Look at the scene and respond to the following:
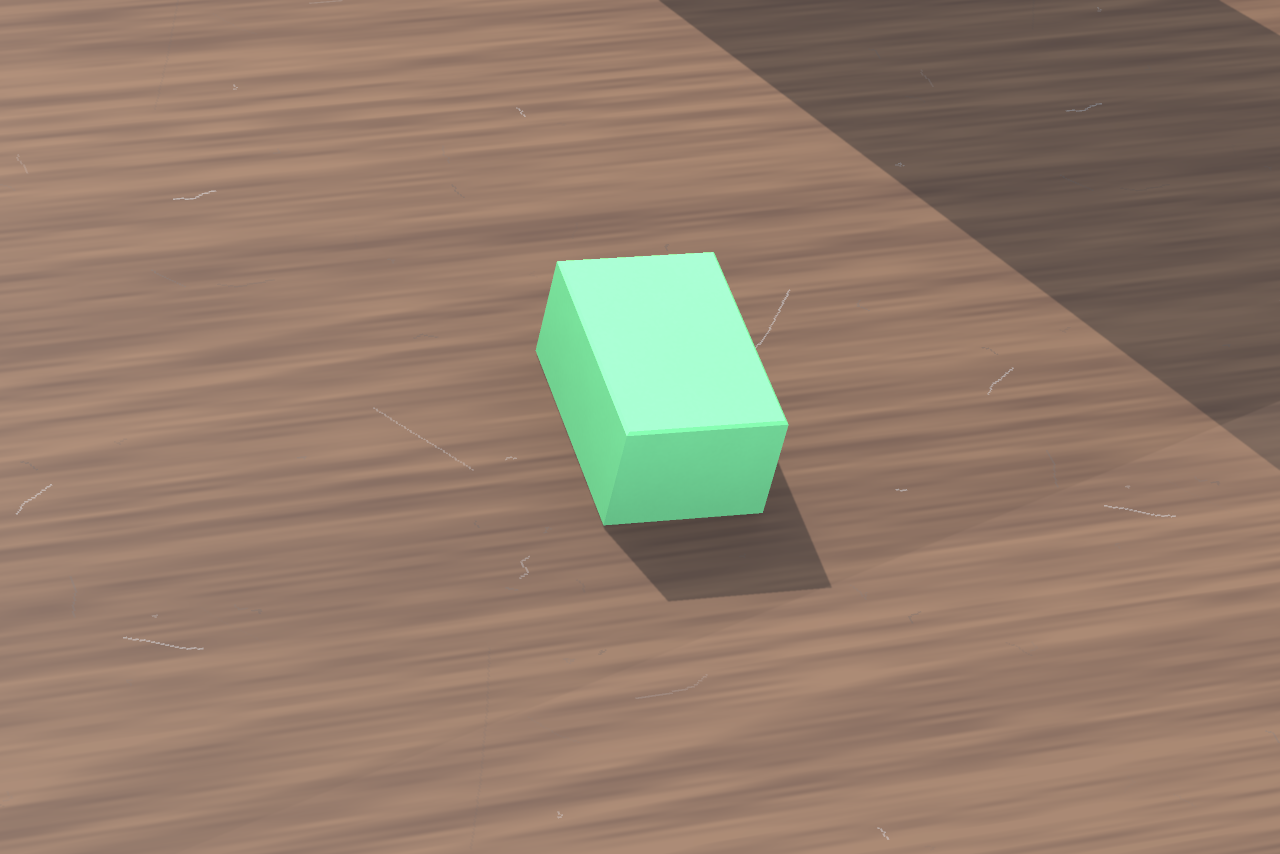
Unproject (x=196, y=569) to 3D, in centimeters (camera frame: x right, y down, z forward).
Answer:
(-7.6, 2.4, 81.4)

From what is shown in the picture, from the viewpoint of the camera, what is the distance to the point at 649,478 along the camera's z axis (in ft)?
2.739

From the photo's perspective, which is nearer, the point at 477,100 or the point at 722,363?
the point at 722,363

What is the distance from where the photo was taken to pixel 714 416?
2.731 ft

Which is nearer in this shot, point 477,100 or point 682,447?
point 682,447

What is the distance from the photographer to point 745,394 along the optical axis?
83.8 cm

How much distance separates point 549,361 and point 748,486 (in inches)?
1.82

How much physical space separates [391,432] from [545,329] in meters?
0.037

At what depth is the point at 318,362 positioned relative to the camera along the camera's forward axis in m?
0.858

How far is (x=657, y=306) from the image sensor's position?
33.49 inches

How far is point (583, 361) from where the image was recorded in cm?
84.5

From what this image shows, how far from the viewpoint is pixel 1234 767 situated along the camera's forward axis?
82.8 cm

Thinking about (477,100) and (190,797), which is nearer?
(190,797)

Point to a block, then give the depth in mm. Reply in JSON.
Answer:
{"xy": [660, 388], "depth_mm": 835}

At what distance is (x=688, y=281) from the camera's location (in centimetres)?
85.7

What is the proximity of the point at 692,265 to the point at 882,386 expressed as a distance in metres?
0.047

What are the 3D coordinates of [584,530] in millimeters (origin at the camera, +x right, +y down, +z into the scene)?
(-10, 18, 839)
